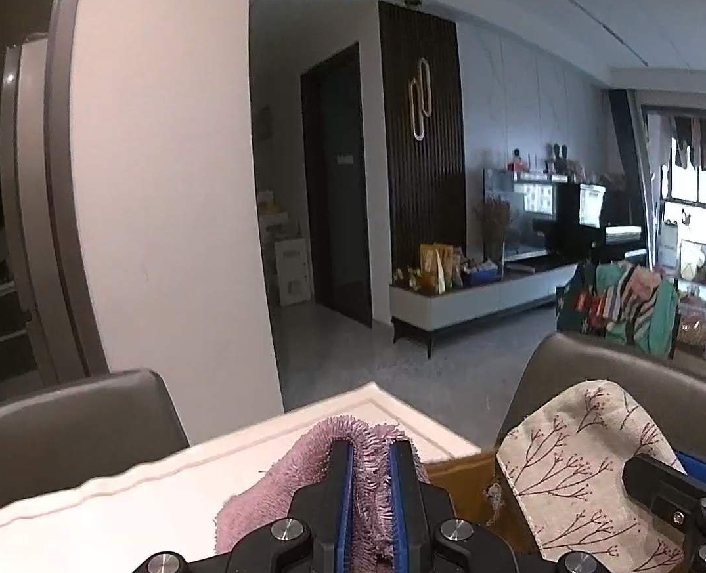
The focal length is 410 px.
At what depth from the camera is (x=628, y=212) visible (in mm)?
3788

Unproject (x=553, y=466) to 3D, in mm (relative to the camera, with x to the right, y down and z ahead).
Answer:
(91, 78, 152)

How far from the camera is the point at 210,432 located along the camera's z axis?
1345 mm

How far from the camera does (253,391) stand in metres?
1.418

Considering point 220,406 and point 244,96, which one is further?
point 220,406

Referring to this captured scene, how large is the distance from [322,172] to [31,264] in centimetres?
252.3

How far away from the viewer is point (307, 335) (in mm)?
2959

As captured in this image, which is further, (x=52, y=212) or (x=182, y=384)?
(x=182, y=384)

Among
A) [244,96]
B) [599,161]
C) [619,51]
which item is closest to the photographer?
[244,96]

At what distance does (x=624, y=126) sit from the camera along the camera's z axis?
11.727 ft

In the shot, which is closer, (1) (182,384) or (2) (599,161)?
(1) (182,384)

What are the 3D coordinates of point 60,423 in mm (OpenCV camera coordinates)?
(-411, 169, 428)

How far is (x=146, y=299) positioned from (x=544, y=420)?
1.241 m

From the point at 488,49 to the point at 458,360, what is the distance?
241.0 centimetres

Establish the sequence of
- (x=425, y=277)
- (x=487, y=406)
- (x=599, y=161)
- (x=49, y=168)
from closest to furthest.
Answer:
(x=49, y=168)
(x=487, y=406)
(x=425, y=277)
(x=599, y=161)

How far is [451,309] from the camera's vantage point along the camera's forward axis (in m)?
2.394

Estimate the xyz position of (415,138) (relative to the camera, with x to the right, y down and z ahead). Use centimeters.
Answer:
(38.9, -96.7, 248.1)

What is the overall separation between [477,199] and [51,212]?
2.646 m

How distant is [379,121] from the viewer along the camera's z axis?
242.9 cm

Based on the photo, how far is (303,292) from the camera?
3.660 metres

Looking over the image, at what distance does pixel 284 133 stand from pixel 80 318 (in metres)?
2.948

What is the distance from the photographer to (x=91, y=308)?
3.518ft

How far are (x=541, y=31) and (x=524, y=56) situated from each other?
299 mm
